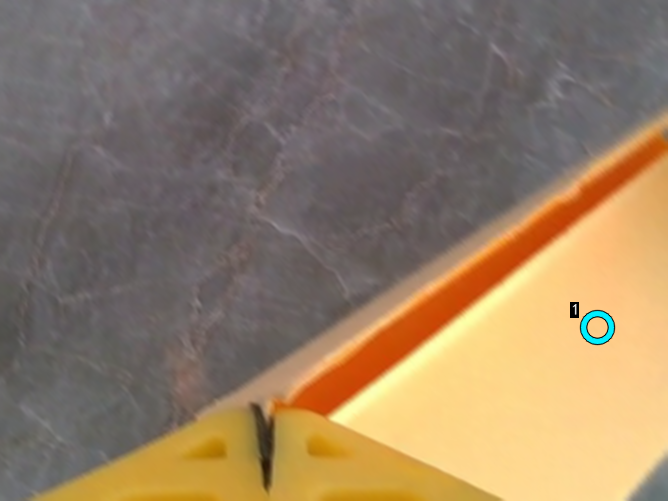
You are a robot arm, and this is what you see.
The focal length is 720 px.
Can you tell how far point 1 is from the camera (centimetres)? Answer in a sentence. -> It's 13.9 centimeters away.
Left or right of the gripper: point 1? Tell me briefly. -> Right.
